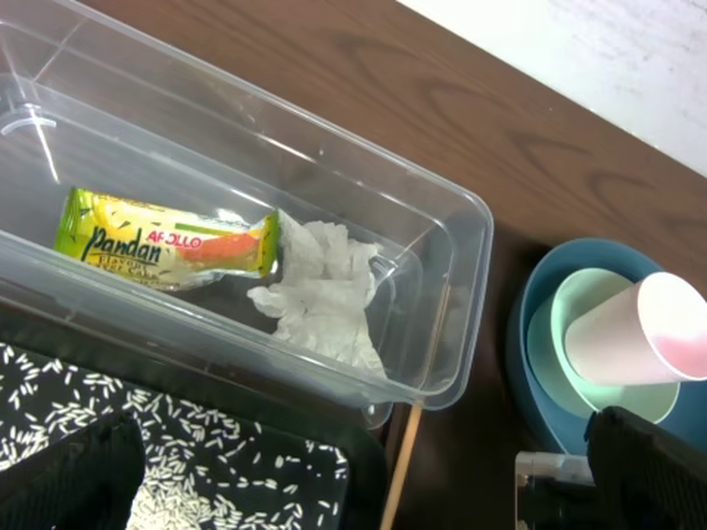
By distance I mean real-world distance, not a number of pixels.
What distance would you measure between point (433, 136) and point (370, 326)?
8.03 inches

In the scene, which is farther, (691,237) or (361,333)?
(691,237)

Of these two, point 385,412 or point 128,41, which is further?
point 385,412

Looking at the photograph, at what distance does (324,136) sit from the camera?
0.914ft

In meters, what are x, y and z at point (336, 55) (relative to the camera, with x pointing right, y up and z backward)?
(-0.016, 0.195, -0.444)

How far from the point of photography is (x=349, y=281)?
309mm

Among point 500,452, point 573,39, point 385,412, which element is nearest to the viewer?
point 385,412

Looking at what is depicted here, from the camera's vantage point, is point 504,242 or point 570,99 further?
point 570,99

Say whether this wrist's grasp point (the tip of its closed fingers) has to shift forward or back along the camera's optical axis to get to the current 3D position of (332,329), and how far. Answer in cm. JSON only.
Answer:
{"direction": "forward", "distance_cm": 19.6}

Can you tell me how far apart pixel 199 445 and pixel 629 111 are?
0.553 m

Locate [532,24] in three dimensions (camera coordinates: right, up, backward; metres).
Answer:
(0.184, 0.248, -0.486)

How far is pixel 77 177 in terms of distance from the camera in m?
0.317

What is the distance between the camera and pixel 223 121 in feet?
0.958

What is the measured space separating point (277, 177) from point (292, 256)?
0.204ft

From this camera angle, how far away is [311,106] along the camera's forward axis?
16.14 inches

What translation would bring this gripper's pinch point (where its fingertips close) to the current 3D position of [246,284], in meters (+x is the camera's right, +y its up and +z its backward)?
(-0.067, 0.022, -0.201)

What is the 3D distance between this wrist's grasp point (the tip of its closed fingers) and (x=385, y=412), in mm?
230

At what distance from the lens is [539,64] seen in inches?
20.45

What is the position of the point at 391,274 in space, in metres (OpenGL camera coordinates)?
(0.028, -0.007, -0.359)

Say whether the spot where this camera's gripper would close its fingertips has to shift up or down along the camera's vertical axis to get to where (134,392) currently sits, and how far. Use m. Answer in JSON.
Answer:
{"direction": "down", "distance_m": 0.040}

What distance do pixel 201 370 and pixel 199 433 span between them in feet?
0.120

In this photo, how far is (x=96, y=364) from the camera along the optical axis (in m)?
0.276

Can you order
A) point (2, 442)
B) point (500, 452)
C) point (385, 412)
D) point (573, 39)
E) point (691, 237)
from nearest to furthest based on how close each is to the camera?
point (2, 442) → point (385, 412) → point (500, 452) → point (573, 39) → point (691, 237)

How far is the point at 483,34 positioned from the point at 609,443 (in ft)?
1.690

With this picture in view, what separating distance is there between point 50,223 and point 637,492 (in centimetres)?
33.0

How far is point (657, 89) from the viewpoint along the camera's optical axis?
19.77 inches

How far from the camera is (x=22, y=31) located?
0.271 meters
